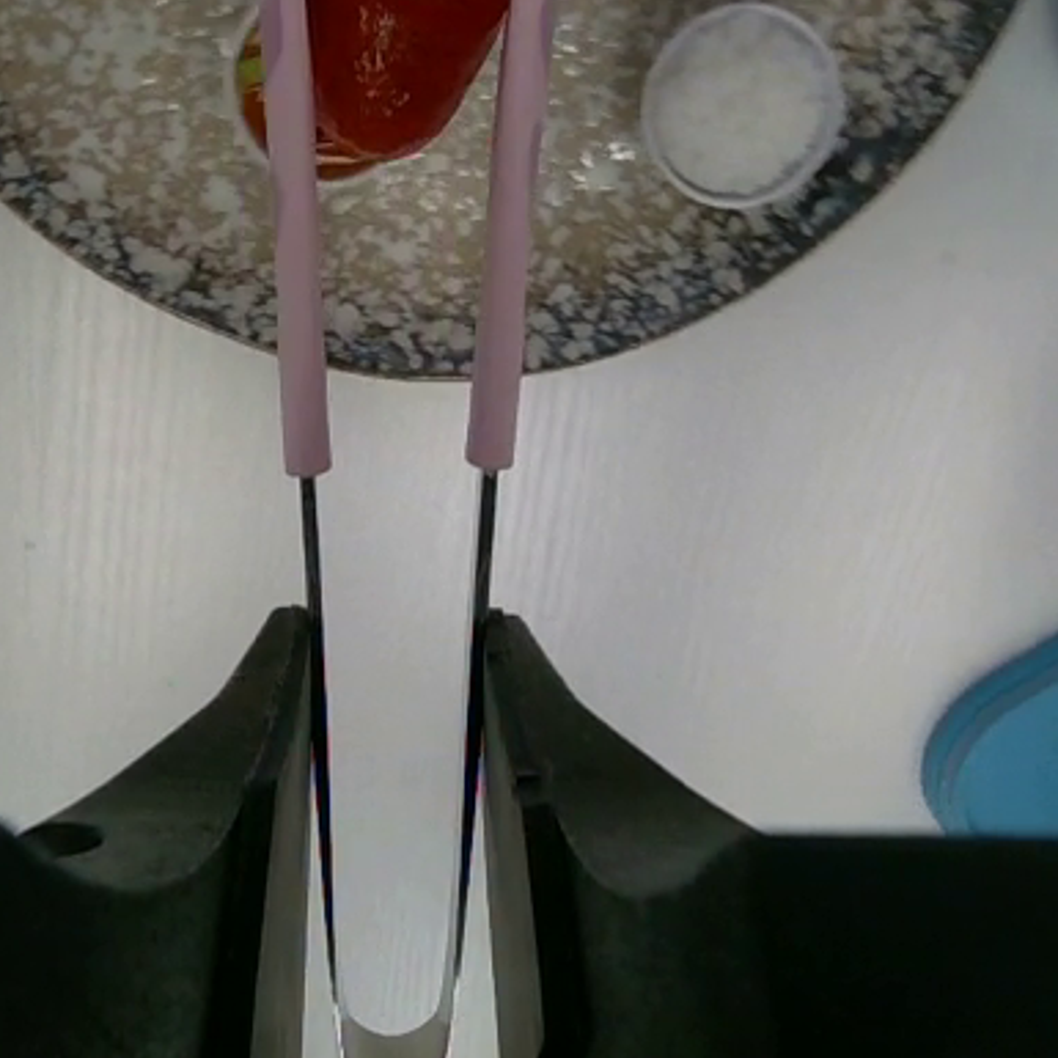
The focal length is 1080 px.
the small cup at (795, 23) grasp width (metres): 0.04
